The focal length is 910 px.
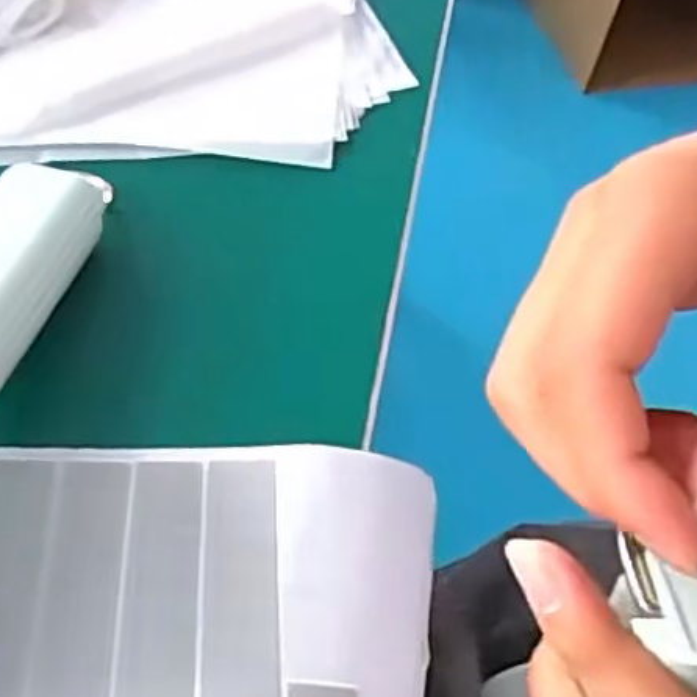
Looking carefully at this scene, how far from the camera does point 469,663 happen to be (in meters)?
0.374

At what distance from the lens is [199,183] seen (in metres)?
0.337

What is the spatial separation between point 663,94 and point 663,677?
1.587 metres

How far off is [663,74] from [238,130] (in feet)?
4.819

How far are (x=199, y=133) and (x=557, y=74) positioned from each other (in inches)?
53.34

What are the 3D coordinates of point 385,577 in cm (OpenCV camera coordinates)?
(0.8, 6.2, 26.4)

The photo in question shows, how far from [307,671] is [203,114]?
212mm

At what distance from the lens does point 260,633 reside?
242 mm

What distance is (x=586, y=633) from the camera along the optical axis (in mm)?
218

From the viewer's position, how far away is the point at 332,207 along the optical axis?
1.119 feet

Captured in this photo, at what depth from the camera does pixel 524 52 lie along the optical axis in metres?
1.547

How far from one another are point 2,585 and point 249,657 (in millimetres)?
68

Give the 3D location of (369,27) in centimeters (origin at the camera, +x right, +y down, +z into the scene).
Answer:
(1.0, -14.7, 40.6)

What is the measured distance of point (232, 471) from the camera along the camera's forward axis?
0.268m

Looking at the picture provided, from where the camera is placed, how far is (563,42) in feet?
5.195

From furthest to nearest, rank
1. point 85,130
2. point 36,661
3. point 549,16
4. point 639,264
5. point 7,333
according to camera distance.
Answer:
point 549,16, point 85,130, point 7,333, point 36,661, point 639,264

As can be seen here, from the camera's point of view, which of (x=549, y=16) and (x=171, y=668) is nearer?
(x=171, y=668)

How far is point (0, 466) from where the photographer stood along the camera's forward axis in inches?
10.25

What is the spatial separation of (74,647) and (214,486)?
5.6 centimetres

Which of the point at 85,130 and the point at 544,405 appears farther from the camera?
the point at 85,130

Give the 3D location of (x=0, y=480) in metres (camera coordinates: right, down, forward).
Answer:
(-0.101, 0.038, 0.258)

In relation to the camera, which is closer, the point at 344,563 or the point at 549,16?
the point at 344,563

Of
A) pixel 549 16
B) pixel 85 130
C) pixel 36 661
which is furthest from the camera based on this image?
pixel 549 16
